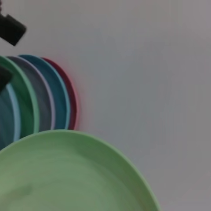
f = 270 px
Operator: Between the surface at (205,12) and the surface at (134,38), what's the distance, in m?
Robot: Looks like 0.109 m.
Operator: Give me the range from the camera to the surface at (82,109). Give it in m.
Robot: Close to 0.469 m.
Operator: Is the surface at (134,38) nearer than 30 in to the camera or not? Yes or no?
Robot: yes
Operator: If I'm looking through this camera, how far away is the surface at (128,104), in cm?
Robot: Its depth is about 43.4 cm.
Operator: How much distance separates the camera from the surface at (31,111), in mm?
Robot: 376 mm or so.
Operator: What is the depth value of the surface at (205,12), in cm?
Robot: Estimated at 38.3 cm.
